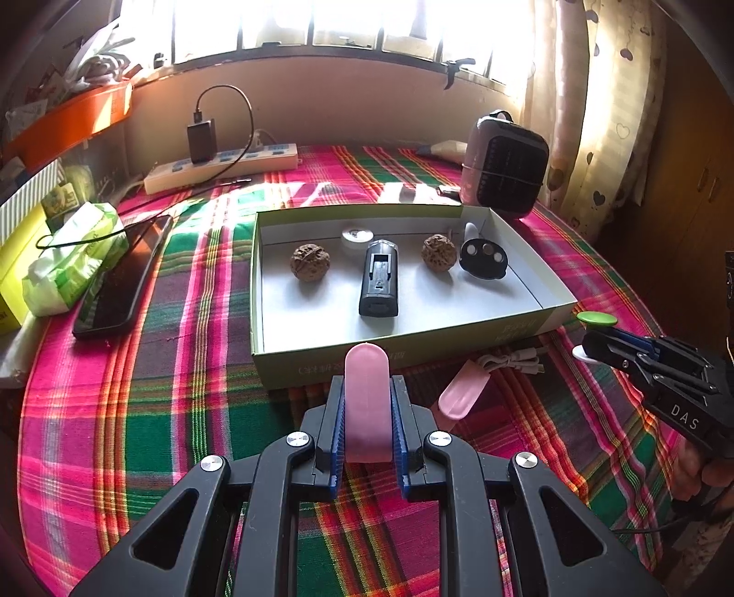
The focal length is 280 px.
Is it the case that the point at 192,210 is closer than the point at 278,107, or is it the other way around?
the point at 192,210

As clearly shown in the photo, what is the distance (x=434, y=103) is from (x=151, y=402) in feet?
2.261

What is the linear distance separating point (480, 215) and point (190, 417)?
317 mm

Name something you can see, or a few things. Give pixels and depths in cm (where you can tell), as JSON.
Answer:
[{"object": "phone", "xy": [122, 280]}, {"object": "coiled white cable", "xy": [512, 361]}, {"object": "tissue pack", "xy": [74, 260]}, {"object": "charger", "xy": [202, 141], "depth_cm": 31.5}, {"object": "shallow green box", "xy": [404, 356], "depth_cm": 15.8}, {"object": "white disc", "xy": [357, 237], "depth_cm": 22.8}]

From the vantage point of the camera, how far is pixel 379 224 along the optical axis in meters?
0.257

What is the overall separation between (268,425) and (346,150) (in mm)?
501

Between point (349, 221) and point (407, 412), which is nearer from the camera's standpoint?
point (407, 412)

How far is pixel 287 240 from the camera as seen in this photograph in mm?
241

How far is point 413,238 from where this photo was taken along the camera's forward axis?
27.0cm

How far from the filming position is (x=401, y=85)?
0.448 metres

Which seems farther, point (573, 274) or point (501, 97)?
point (501, 97)

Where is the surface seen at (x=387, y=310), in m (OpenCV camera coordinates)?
(0.014, -0.001, 0.189)

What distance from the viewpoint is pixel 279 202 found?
0.971ft

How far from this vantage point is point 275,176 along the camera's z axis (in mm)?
356

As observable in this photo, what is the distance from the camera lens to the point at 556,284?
206 mm

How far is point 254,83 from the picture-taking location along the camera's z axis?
14.66 inches

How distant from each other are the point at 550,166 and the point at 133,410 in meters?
0.691

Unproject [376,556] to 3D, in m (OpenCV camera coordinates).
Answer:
(0.005, 0.116, 0.098)
